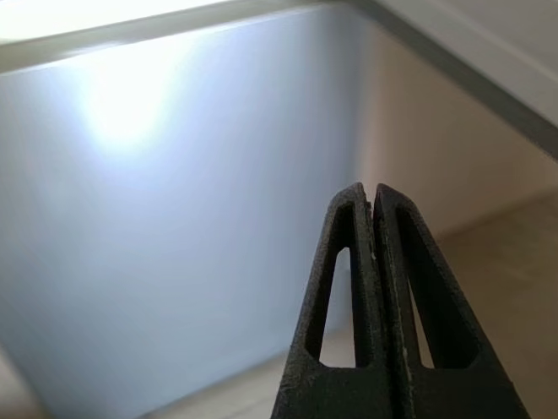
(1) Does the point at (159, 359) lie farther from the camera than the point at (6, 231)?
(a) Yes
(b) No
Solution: a
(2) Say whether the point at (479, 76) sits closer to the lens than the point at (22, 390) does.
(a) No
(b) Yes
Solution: b
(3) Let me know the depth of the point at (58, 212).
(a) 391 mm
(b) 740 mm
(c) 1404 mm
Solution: b
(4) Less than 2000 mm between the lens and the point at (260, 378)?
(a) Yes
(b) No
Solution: a
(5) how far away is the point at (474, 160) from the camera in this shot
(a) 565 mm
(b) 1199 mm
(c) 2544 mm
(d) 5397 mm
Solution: b
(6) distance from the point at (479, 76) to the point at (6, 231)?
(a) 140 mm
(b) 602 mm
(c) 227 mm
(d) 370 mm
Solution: b
